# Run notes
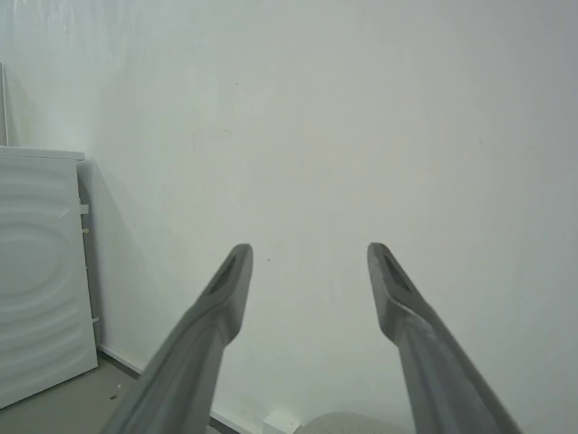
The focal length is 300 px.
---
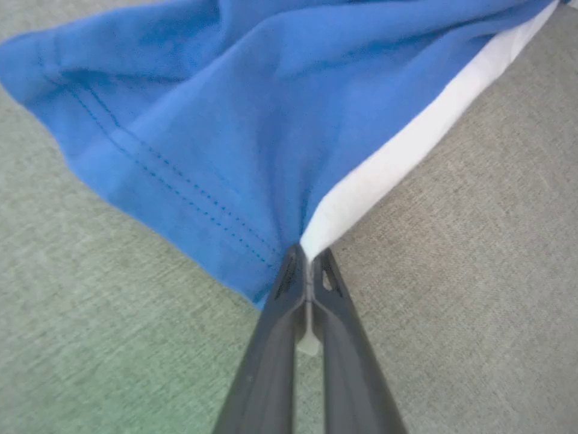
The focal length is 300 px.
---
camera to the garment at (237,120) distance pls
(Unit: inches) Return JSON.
{"result_in": 4.3}
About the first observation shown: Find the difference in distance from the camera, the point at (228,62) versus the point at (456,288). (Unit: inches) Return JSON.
{"result_in": 10.9}
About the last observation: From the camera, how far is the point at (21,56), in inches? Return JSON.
{"result_in": 4.1}
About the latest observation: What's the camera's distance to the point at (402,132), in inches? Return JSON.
{"result_in": 4.7}
